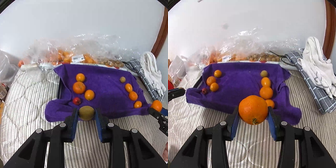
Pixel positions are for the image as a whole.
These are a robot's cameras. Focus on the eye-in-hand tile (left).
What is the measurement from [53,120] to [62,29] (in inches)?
15.76

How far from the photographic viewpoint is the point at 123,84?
328 millimetres

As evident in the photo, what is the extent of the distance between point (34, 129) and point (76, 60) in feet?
1.05

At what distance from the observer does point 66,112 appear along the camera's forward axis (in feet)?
0.60

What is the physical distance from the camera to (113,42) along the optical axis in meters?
0.35

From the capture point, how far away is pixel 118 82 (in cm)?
33.0

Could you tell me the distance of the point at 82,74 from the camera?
0.28m

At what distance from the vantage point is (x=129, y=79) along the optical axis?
343 millimetres

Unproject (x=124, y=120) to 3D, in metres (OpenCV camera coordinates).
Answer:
(0.135, 0.120, 0.219)

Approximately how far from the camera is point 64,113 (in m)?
0.18

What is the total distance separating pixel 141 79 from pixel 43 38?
0.62 meters

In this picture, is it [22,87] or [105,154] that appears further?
[22,87]

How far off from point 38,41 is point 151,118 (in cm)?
62.0

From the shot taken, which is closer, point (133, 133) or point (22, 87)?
point (133, 133)

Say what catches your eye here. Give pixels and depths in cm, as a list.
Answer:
- small red fruit (76, 100): 22.0 cm
- kiwi (86, 112): 11.0 cm
- purple towel (104, 82): 31.3 cm

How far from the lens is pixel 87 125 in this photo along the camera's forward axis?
19.9 centimetres

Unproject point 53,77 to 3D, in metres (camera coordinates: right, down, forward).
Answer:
(-0.123, -0.026, 0.299)

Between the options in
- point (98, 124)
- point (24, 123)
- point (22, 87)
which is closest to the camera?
point (98, 124)
